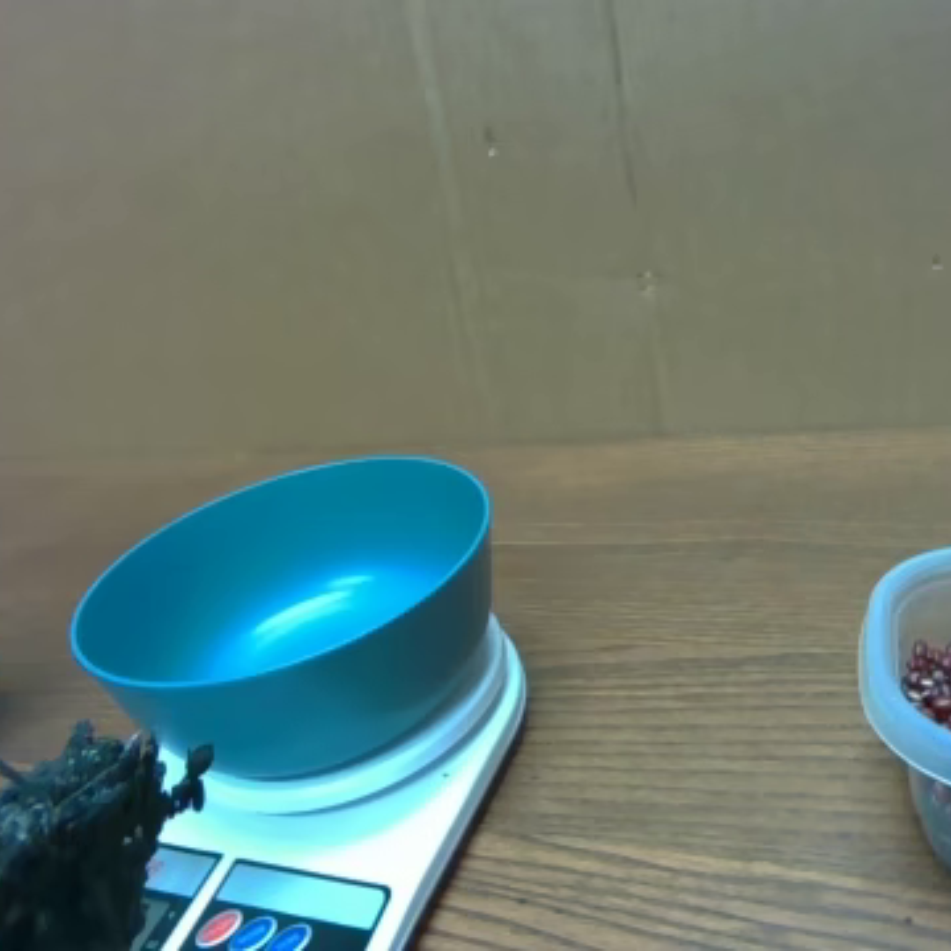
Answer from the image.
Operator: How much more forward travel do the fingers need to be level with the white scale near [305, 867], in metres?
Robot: 0.146 metres
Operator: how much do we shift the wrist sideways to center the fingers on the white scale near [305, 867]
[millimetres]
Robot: 101 millimetres to the left
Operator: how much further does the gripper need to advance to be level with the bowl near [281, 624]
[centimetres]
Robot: 27.0 centimetres
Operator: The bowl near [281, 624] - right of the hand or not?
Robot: No
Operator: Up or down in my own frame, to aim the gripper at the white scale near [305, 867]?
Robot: Down
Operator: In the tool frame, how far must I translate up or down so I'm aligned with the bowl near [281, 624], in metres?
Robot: 0.166 metres down
